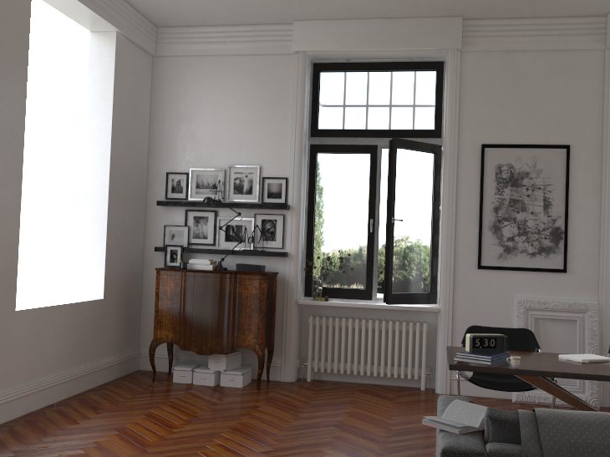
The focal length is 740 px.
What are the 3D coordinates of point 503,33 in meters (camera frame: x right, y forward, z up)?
(2.09, 7.89, 2.05)

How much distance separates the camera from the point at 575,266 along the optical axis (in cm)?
774

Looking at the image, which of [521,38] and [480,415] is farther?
[521,38]

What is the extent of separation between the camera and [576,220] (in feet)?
25.4

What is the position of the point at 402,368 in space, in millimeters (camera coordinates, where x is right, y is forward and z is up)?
(1055, 8111, -1525)

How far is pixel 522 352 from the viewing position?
5.74 m

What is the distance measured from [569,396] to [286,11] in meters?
4.85

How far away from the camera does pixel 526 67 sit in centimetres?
789

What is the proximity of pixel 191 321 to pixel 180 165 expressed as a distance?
74.9 inches

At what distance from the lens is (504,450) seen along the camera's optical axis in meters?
3.21

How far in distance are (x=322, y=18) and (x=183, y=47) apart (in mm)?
1662

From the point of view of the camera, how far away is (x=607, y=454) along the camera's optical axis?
314 cm

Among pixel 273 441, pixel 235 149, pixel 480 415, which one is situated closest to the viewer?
pixel 480 415

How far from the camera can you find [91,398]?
22.4 feet

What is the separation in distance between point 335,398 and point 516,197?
2.81 meters

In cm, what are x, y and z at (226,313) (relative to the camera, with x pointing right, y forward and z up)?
(-82, 763, -88)

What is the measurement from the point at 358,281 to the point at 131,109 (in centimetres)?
316

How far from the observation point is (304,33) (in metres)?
8.16

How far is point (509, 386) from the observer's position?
613 centimetres

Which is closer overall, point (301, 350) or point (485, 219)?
point (485, 219)

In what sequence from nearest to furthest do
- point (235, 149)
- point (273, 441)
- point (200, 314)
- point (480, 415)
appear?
point (480, 415), point (273, 441), point (200, 314), point (235, 149)

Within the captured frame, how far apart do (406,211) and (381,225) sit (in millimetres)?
3487

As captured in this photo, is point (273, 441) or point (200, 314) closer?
point (273, 441)
